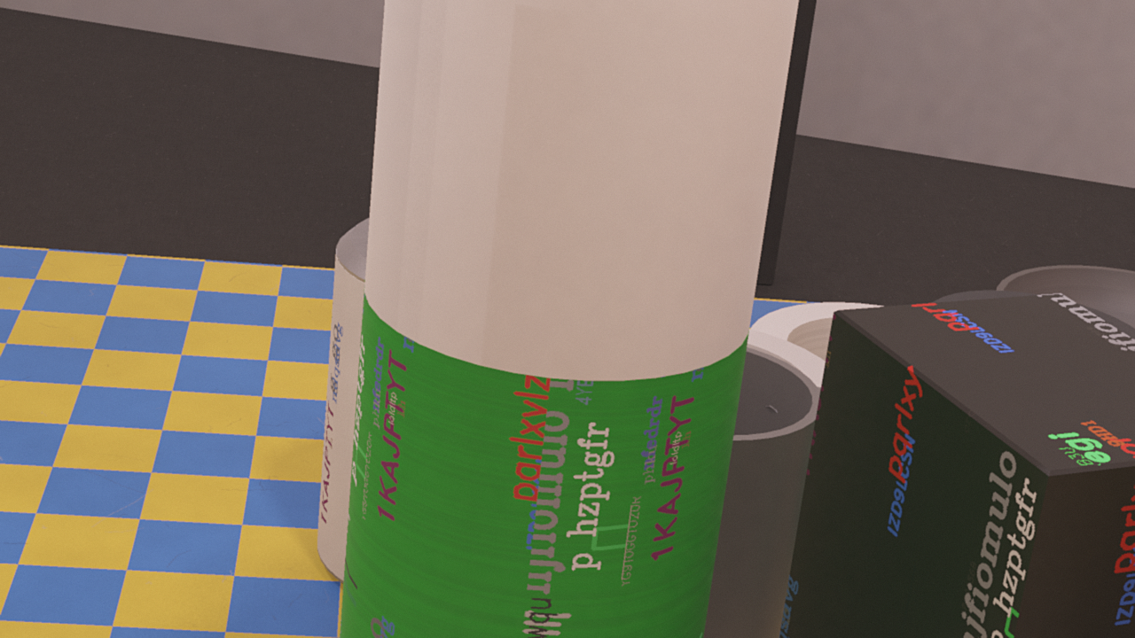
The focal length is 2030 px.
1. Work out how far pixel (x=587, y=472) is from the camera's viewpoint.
43 centimeters.
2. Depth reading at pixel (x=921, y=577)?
45 centimeters.
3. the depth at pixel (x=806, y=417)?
57 centimeters.
